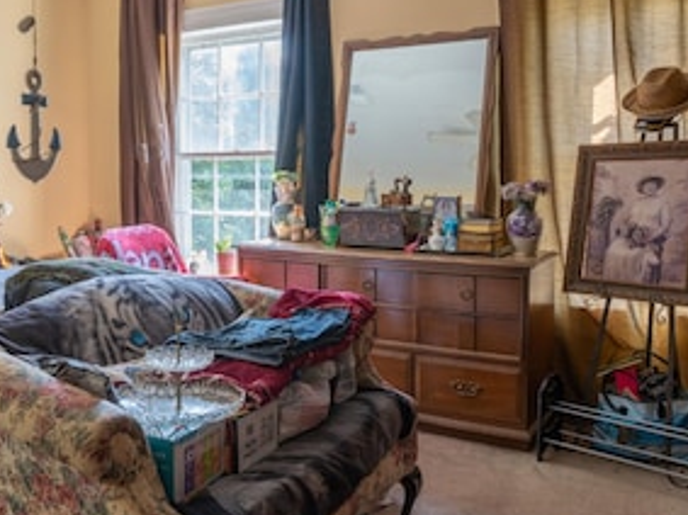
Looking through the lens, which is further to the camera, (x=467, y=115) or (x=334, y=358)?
(x=467, y=115)

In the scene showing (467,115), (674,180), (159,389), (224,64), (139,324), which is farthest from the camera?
(224,64)

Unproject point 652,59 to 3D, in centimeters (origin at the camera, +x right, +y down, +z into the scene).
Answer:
(129, -85, 344)

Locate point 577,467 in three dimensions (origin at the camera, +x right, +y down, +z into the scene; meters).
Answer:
(0.89, 0.82, 3.22)

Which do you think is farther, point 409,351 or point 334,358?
point 409,351

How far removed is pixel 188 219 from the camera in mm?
4711

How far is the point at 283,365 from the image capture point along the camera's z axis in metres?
2.03

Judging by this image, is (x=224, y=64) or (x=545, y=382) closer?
(x=545, y=382)

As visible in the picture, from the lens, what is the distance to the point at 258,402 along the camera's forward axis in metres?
1.91

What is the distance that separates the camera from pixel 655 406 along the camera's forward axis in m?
3.24

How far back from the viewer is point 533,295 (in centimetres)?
335

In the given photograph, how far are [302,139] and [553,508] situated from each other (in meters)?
2.18

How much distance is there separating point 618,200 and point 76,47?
3443 millimetres

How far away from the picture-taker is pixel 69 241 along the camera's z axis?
3906 millimetres

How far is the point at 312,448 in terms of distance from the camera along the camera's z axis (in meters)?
2.04

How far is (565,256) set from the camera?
3.40 m

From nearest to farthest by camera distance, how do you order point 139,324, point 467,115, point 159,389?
1. point 159,389
2. point 139,324
3. point 467,115

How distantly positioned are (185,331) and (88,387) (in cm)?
57

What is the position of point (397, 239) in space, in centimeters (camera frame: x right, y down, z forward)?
(23, -9, 361)

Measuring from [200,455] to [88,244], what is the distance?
230cm

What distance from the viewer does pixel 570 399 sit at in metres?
3.70

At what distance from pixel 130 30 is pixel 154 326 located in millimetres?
2856

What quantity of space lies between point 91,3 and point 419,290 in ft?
9.90
